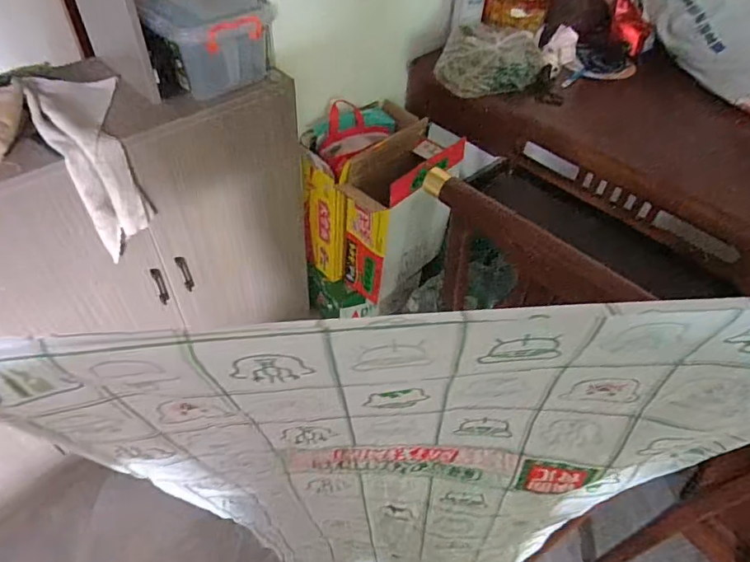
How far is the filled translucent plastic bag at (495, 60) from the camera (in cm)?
131.2
